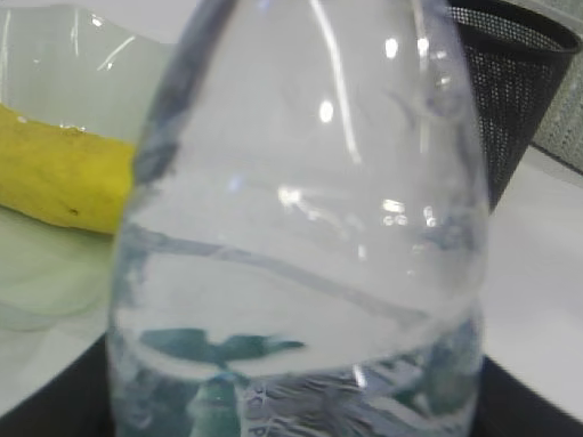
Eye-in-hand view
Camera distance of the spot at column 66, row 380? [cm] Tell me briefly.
From the lens, the spot at column 66, row 380 is about 8.5 centimetres away.
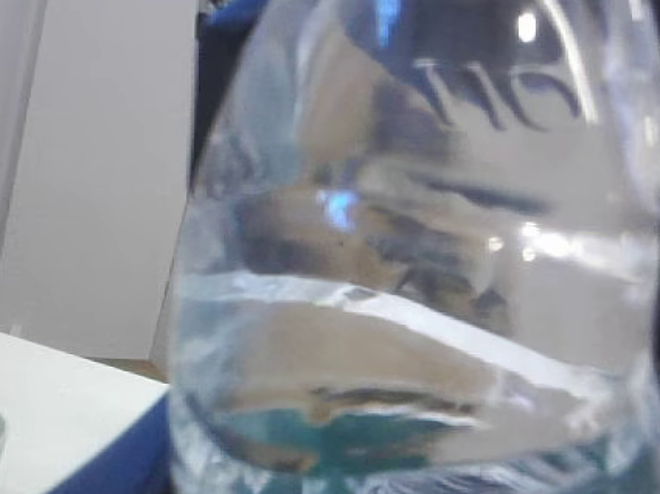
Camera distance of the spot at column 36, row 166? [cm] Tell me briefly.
From the lens, the spot at column 36, row 166 is about 195.2 centimetres away.
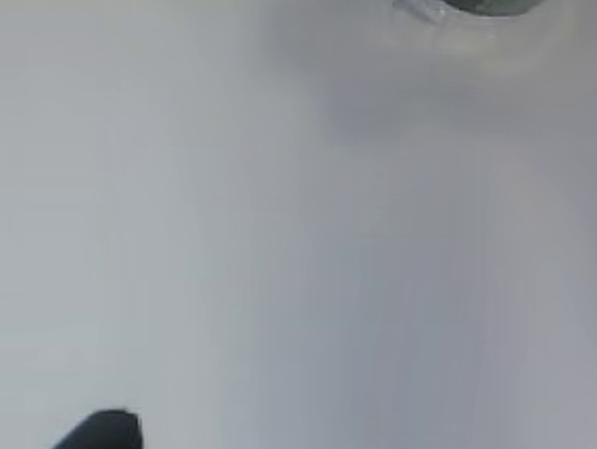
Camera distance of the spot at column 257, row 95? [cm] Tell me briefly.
From the lens, the spot at column 257, row 95 is about 32.4 centimetres away.
